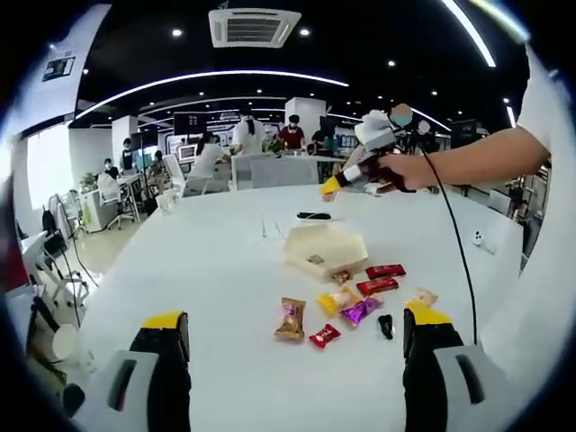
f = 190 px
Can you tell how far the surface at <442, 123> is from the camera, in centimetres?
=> about 417.3 cm
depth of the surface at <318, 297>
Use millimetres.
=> about 336 mm
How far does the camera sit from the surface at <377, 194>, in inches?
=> about 39.8 in
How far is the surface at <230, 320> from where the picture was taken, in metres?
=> about 0.278 m
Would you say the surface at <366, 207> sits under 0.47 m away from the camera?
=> no
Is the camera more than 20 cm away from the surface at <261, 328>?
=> yes
